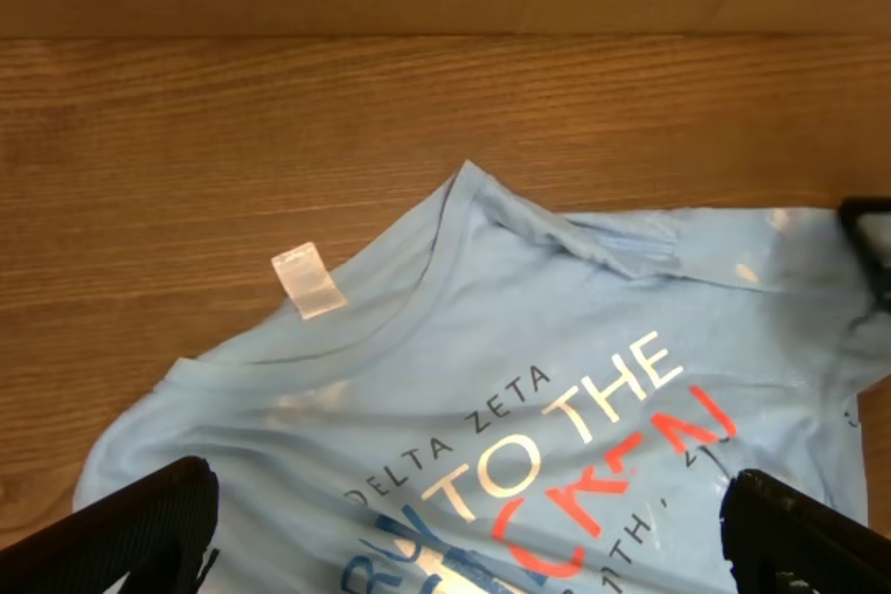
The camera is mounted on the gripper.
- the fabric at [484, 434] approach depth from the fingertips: 18.0 cm
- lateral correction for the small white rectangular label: Left
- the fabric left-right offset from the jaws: 0.7 cm to the right
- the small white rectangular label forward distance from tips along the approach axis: 22.3 cm
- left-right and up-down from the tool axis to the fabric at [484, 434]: 0.7 cm to the right and 14.1 cm down
